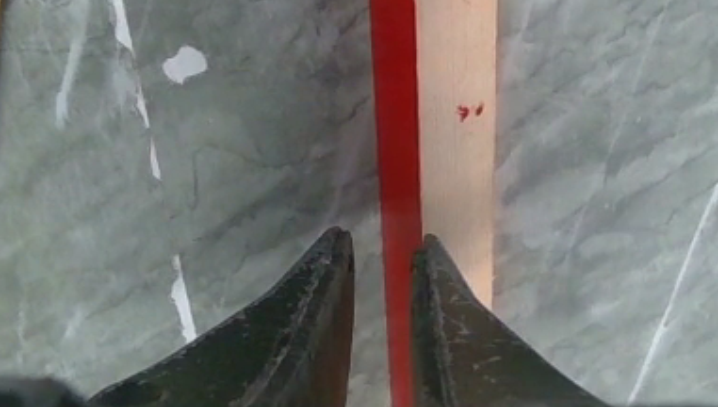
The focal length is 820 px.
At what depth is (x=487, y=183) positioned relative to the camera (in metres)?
0.163

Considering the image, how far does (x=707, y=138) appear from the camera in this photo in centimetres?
19.6

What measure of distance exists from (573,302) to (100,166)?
11.9 centimetres

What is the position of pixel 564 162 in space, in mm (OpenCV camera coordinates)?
(47, -9, 182)

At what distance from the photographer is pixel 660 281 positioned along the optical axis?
0.212 meters

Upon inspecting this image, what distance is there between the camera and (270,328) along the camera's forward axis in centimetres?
9.7

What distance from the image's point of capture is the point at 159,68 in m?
0.140

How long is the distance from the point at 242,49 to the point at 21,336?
6.6 cm

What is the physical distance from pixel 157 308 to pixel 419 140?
2.34 inches

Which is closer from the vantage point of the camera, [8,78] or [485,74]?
[8,78]

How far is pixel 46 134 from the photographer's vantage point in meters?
0.138

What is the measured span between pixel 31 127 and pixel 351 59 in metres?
0.056

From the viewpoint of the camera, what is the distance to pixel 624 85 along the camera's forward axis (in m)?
0.179

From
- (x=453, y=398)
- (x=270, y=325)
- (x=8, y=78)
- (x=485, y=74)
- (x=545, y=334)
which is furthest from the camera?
(x=545, y=334)

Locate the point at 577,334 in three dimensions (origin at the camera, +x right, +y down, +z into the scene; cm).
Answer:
(5.7, 3.4, 20.9)

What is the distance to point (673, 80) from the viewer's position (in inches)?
7.23

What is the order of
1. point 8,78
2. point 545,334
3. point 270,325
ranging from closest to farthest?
point 270,325, point 8,78, point 545,334

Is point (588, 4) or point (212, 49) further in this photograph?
point (588, 4)

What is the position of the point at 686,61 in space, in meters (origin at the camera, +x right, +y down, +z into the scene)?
(0.076, -0.033, 0.183)

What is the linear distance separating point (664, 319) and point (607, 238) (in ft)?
0.127

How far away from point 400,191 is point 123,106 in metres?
0.055

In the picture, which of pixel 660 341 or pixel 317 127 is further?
pixel 660 341

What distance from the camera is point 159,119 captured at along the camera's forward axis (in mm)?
143
